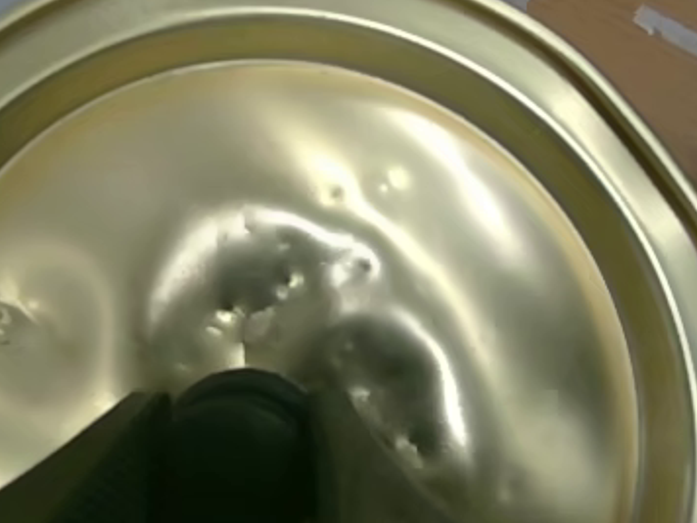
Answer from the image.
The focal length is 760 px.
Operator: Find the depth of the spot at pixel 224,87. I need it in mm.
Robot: Maybe 138 mm.
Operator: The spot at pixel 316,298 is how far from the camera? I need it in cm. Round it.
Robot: Around 14 cm.
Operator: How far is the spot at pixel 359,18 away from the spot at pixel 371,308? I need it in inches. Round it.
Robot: That's roughly 2 in.
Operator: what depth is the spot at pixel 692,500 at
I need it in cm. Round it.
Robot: Estimated at 13 cm.
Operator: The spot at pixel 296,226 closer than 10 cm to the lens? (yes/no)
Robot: No.
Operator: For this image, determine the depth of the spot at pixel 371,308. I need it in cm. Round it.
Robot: Looks like 14 cm.
